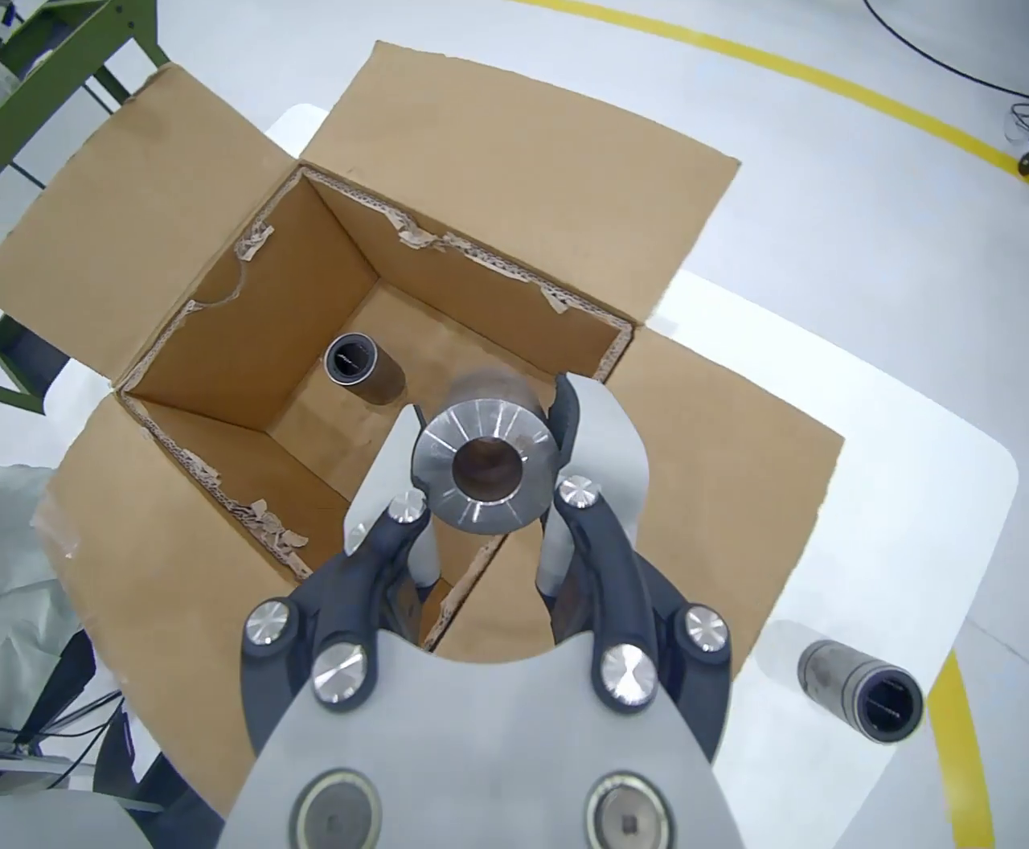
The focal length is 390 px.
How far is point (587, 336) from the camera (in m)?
0.26
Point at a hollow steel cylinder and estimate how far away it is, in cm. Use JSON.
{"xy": [481, 474], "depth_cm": 9.8}
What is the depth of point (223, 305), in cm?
30.8
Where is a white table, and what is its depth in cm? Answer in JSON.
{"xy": [883, 481], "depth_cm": 31.3}
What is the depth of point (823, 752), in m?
0.27
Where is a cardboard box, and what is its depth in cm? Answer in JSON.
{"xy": [498, 185], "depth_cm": 25.1}
